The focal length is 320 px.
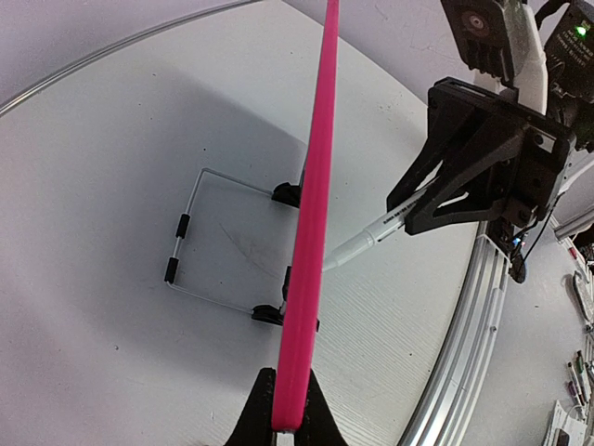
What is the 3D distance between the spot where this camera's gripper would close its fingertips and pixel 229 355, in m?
0.239

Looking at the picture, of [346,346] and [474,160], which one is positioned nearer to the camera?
[474,160]

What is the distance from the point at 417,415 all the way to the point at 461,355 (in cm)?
11.8

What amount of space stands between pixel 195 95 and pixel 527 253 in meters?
0.733

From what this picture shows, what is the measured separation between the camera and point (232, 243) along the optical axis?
363 mm

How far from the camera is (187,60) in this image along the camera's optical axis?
18.97 inches

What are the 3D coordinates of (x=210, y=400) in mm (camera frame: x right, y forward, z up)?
(-80, 276, -184)

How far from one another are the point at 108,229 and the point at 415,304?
1.343 feet

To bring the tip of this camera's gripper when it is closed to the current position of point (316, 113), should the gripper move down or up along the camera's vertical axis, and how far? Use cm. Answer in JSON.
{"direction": "up", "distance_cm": 8.2}

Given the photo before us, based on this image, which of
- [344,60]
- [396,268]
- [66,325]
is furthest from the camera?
[344,60]

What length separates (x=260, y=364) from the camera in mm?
310

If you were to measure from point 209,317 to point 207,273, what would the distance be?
4.9cm

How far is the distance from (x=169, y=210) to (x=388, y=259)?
30.0 centimetres

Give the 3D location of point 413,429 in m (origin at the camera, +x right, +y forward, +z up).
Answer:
(0.159, 0.320, -0.271)

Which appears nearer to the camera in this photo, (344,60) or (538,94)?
(538,94)

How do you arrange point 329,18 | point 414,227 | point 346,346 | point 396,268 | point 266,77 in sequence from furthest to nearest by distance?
point 266,77, point 396,268, point 346,346, point 414,227, point 329,18

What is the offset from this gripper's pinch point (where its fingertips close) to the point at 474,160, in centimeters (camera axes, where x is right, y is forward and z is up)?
(9.2, 4.4, 8.0)

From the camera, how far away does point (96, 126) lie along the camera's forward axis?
367mm

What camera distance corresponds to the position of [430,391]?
35.2 cm

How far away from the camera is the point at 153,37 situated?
487 mm

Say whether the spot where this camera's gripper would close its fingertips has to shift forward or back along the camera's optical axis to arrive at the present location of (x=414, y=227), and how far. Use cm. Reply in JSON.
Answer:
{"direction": "forward", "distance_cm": 5.5}

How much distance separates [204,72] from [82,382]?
0.478 metres

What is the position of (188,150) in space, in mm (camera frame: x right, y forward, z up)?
(-133, 401, 89)

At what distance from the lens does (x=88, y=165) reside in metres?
0.340

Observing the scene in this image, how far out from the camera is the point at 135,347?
0.274m

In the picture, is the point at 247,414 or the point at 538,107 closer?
the point at 247,414

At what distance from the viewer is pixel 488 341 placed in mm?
415
